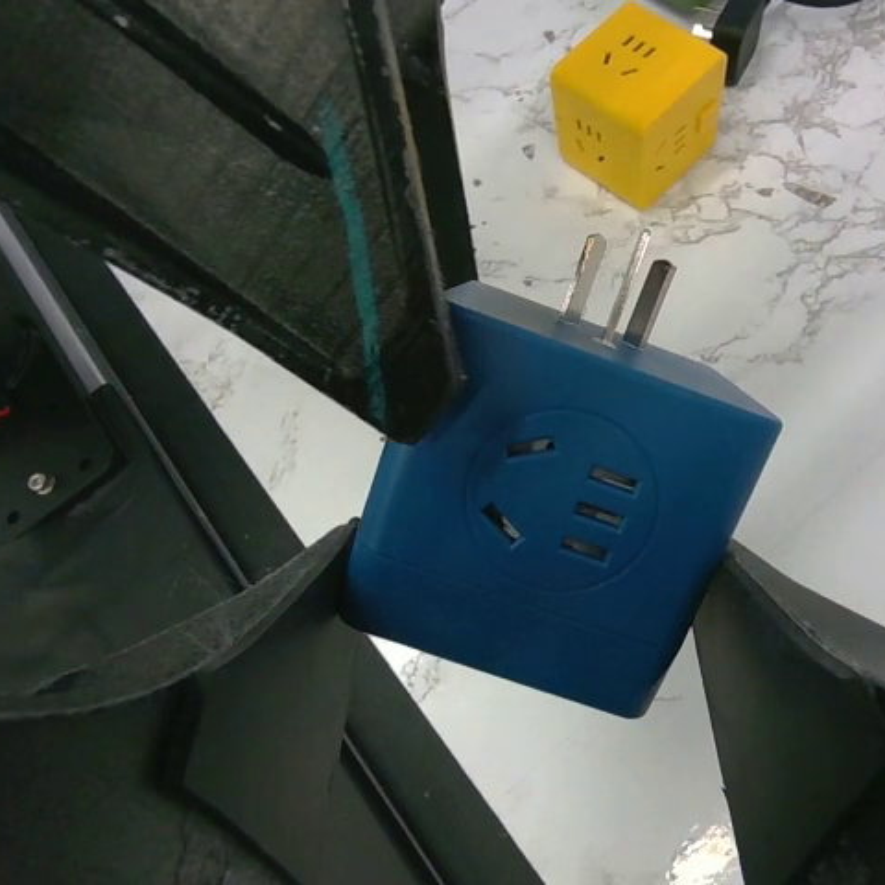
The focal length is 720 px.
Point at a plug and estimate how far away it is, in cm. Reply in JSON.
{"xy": [640, 83], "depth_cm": 32.1}
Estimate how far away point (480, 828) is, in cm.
28.1
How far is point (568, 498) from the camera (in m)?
0.113
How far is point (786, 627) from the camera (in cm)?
9.2
